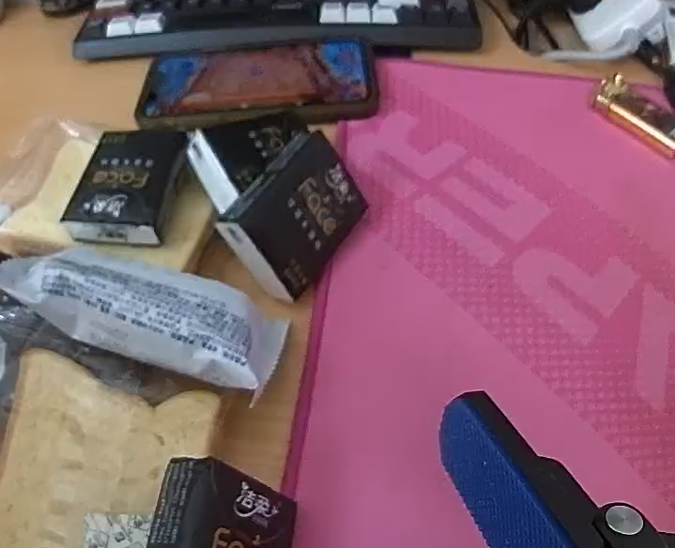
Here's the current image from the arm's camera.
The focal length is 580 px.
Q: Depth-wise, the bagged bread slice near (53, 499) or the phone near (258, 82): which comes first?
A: The bagged bread slice.
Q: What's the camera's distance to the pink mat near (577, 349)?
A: 239 mm.
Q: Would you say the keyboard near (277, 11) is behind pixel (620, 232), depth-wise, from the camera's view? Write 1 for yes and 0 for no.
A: 1
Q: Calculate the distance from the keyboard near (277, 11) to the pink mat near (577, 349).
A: 304 mm.
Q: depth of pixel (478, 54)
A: 389 mm.
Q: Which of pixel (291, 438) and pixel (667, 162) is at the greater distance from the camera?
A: Pixel (667, 162).
